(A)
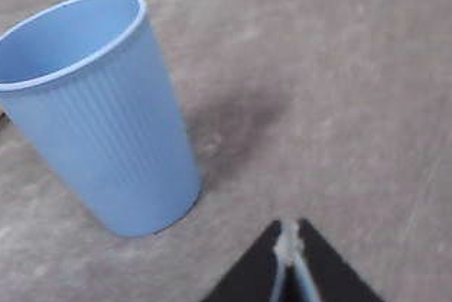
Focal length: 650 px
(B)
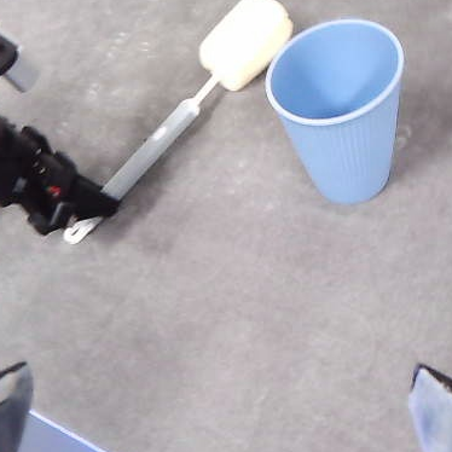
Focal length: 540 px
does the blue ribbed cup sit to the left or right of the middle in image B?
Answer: Right
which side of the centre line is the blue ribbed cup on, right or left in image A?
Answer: Left
